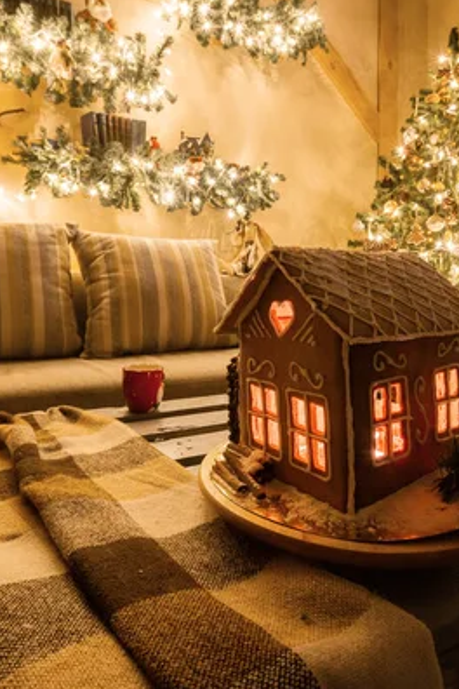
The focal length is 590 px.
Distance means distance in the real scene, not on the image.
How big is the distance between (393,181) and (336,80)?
2.85 feet

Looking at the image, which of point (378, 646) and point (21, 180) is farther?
point (21, 180)

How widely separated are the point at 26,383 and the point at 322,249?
1.09m

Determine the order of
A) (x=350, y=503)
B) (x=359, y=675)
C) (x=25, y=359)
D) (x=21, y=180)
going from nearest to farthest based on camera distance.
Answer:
(x=359, y=675), (x=350, y=503), (x=25, y=359), (x=21, y=180)

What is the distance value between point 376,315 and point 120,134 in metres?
2.17

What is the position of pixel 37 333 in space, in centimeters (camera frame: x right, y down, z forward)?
(-61, -4, 191)

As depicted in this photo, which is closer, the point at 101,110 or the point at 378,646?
the point at 378,646

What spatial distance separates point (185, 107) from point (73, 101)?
604 millimetres

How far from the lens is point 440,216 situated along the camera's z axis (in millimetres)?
2605

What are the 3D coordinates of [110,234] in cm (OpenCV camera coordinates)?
(-49, -46, 244)

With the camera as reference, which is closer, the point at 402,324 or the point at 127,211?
the point at 402,324

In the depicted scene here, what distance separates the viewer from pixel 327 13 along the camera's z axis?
129 inches

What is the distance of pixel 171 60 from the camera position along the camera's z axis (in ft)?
9.04

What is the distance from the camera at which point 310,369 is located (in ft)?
2.20

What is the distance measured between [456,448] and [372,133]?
10.5 feet

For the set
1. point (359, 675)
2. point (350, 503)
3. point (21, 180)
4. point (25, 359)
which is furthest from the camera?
point (21, 180)

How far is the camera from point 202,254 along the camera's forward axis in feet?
7.50

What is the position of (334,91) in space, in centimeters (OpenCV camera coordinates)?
(62, -148, 332)

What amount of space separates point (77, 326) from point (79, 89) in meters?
1.04

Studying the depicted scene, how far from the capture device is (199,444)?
3.56 ft

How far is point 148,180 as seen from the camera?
260cm

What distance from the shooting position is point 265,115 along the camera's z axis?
3066 mm

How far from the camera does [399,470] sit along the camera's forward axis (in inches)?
26.5
